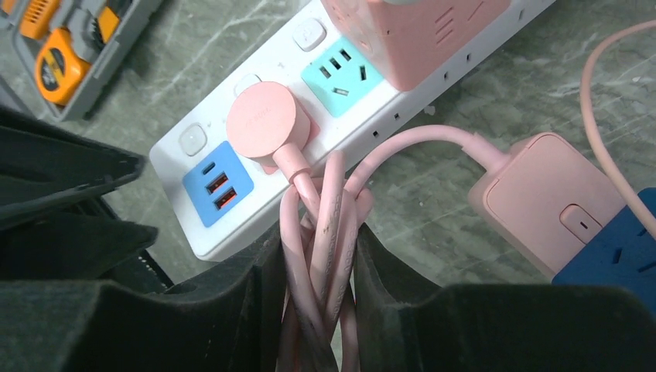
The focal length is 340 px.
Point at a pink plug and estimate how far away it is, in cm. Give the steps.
Pixel: (267, 123)
Opposite edges: (233, 103), (305, 144)
Span in the image = sqrt((305 - 233)**2 + (144 - 103)**2) = 83 px
Real span ~ 3.8 cm
Distance from the camera = focal length * real span / span in the image = 340 * 3.8 / 83 = 15.6 cm
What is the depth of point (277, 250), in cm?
10.6
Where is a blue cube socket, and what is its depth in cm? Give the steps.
Pixel: (217, 182)
Opposite edges: (193, 204), (241, 163)
Span in the image = sqrt((241 - 193)**2 + (204 - 163)**2) = 63 px
Real span ~ 3.4 cm
Distance from the camera = focal length * real span / span in the image = 340 * 3.4 / 63 = 18.3 cm
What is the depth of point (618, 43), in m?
0.18
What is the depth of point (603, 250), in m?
0.12
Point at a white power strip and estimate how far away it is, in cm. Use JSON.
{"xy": [351, 133], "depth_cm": 15.2}
